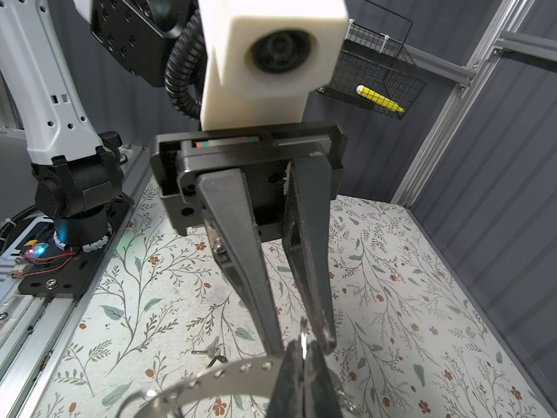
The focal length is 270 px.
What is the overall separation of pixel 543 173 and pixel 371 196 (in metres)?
0.431

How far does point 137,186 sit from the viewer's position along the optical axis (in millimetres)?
596

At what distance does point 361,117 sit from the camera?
702mm

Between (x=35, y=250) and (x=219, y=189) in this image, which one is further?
(x=35, y=250)

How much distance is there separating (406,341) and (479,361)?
14.3cm

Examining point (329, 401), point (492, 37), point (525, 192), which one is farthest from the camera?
point (492, 37)

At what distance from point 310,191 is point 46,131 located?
1.189 ft

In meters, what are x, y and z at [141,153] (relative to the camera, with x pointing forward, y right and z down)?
(0.694, -0.329, -0.129)

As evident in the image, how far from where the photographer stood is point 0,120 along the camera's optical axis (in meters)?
0.629

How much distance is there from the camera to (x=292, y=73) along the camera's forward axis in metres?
0.094

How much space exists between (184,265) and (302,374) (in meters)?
0.426

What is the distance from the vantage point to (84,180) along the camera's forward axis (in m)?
0.374

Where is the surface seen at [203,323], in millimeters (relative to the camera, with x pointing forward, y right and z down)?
(402, -105, 153)

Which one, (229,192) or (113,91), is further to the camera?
(113,91)

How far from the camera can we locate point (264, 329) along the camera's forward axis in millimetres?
107

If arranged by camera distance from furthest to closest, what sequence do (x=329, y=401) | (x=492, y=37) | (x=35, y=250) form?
1. (x=492, y=37)
2. (x=35, y=250)
3. (x=329, y=401)

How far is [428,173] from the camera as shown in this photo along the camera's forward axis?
30.63 inches

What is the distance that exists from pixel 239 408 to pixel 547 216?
0.618m

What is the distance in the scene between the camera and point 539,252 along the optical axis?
475 millimetres

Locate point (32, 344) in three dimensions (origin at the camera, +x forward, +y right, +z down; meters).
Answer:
(0.344, -0.282, 0.146)

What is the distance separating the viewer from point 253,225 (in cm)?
11.9

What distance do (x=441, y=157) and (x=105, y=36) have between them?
31.64 inches
